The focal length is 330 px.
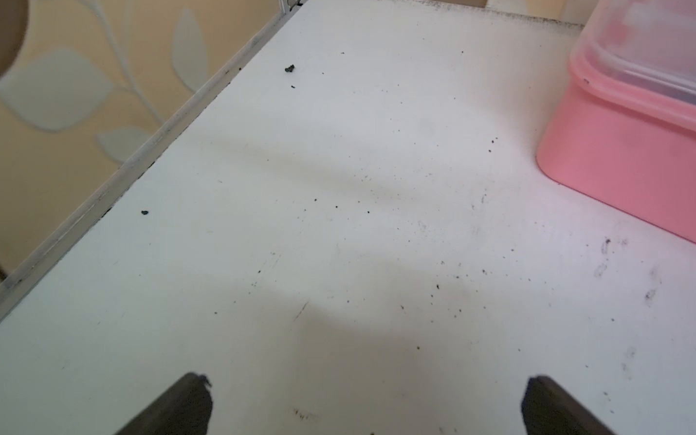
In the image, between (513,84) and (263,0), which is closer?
(513,84)

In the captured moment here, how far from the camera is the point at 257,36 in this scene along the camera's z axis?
402 mm

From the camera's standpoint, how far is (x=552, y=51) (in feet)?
0.940

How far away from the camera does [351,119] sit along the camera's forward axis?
0.252 m

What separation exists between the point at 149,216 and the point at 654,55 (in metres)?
0.280

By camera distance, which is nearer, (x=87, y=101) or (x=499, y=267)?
(x=499, y=267)

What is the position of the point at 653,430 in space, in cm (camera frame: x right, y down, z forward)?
(13.1, 8.6, 13.3)

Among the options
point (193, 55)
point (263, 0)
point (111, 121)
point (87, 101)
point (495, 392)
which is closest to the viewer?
point (495, 392)

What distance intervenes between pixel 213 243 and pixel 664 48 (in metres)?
0.241

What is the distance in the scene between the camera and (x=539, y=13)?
0.345 m

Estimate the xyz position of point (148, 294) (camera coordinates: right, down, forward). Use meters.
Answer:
(-0.107, 0.039, 0.185)

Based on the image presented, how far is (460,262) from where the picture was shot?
0.595ft

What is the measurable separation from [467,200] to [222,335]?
0.518 feet

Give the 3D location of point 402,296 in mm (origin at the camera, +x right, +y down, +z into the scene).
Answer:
(30, 39, 174)

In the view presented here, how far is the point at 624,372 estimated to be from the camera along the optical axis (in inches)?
5.73

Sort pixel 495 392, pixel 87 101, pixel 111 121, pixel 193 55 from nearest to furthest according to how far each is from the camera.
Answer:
pixel 495 392 → pixel 87 101 → pixel 111 121 → pixel 193 55

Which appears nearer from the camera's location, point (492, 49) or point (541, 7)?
point (492, 49)

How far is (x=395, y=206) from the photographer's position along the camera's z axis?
20.5 centimetres

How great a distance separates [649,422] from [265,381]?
171mm

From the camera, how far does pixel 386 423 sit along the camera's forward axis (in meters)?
0.144

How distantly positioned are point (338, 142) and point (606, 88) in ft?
0.524

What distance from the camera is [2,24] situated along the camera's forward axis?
0.207m
